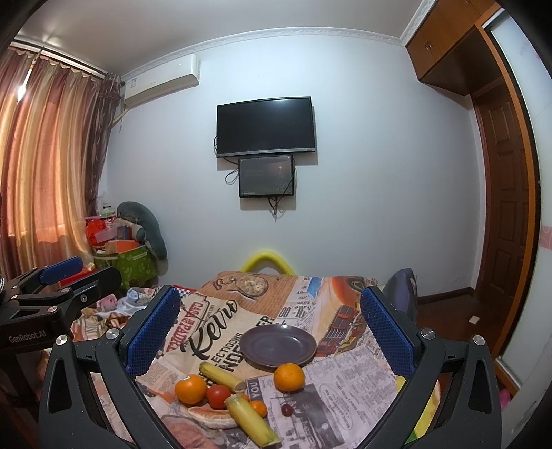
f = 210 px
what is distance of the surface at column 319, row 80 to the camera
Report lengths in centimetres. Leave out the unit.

137

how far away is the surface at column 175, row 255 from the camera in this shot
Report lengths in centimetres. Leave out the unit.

172

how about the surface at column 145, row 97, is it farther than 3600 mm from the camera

no

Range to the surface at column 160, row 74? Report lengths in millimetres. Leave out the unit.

1376

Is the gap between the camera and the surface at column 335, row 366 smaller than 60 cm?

yes

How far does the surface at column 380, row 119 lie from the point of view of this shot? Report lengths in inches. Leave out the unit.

53

